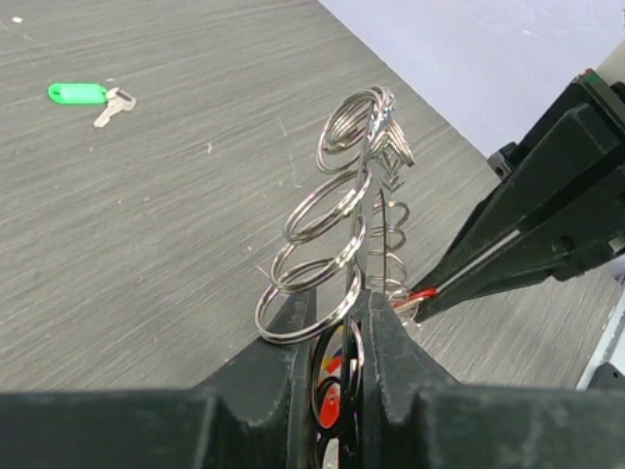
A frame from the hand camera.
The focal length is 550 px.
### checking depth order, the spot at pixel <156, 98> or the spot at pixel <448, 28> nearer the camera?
The spot at pixel <156, 98>.

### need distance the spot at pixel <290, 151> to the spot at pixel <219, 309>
20.2 centimetres.

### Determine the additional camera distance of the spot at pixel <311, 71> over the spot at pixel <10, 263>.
27.6 centimetres.

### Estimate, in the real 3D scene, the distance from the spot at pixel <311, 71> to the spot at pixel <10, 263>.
40.2 centimetres.

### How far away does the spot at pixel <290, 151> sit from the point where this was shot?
55.2 centimetres.

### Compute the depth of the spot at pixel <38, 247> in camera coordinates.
38.8 centimetres.

